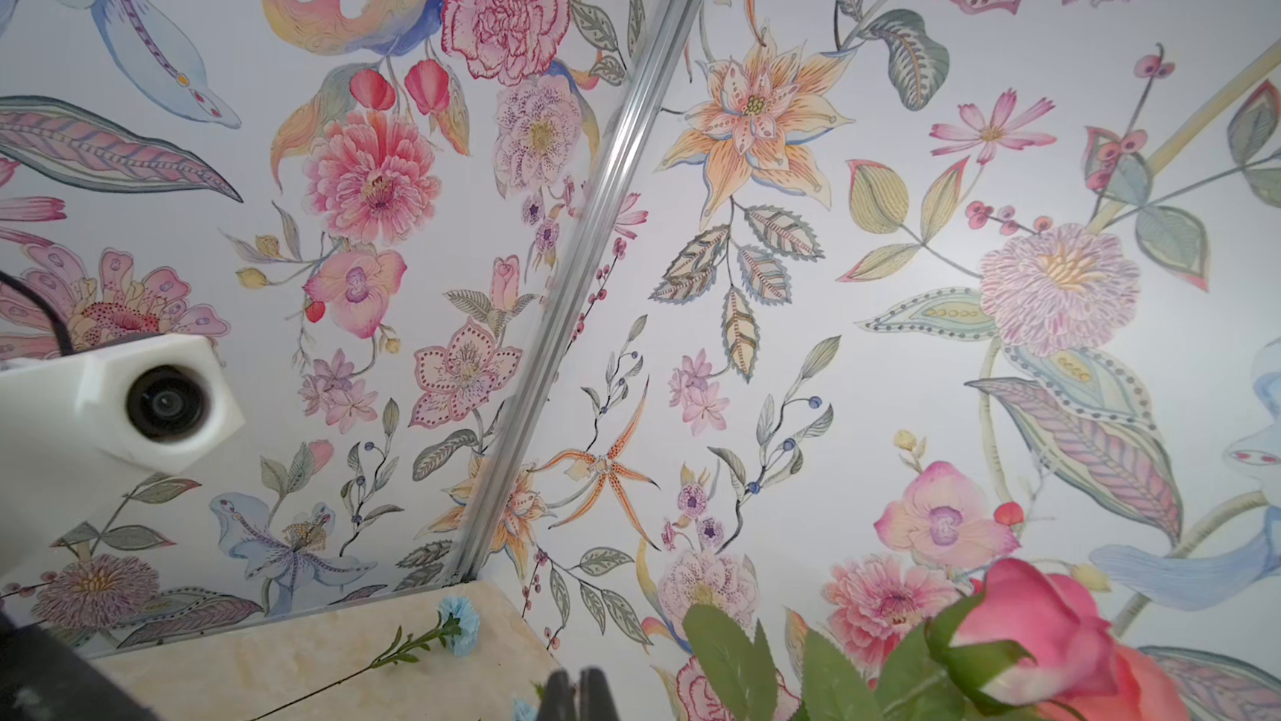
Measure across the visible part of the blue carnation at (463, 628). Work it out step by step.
Actual span: about 7.0 cm
Opposite edges: (452, 596), (471, 650)
Apparent span = sqrt((471 - 452)^2 + (650 - 596)^2) = 57 px
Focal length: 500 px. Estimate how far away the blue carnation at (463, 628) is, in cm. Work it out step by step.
Depth = focal length * actual span / apparent span = 500 * 7.0 / 57 = 61.4 cm
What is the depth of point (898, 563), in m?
0.46
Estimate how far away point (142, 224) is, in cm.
40.7
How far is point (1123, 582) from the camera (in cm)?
36.7
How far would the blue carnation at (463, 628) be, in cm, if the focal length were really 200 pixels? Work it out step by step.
Depth = focal length * actual span / apparent span = 200 * 7.0 / 57 = 24.6 cm
